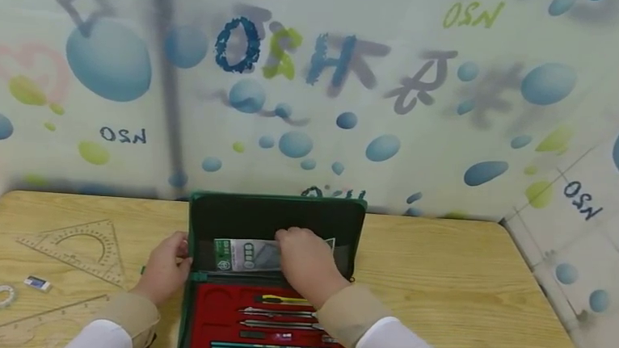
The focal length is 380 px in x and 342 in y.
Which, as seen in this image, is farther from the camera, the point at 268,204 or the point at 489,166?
the point at 489,166

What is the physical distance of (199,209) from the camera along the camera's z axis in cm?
55.4

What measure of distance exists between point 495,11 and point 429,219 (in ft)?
1.35

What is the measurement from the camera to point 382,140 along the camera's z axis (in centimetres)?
70.8

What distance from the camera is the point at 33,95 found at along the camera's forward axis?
55.0 cm

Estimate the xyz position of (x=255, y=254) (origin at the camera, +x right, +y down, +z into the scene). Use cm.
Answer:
(-8.6, 14.4, 60.4)

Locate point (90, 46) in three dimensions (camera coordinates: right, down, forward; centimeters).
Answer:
(-29.8, -19.6, 50.6)

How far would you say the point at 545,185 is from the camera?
0.78 m

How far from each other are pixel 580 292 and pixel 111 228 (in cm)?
78.2

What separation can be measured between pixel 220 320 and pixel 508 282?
51.6cm

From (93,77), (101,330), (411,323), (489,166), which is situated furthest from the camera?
(489,166)

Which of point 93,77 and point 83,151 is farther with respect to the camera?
point 83,151

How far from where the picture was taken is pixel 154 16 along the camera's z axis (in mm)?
489

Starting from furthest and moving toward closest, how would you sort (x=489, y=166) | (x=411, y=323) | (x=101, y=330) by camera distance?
(x=489, y=166) → (x=411, y=323) → (x=101, y=330)

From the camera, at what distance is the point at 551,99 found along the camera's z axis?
64.2 cm

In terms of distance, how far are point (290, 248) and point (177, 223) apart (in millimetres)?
280

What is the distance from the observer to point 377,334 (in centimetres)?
41.9

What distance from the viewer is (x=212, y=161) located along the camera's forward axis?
69.6cm

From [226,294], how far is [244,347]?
0.310 feet

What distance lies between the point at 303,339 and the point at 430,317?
0.22 m

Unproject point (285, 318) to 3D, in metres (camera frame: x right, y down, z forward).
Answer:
(-0.035, 0.244, 0.566)

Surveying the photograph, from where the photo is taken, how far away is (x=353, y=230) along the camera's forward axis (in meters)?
0.62
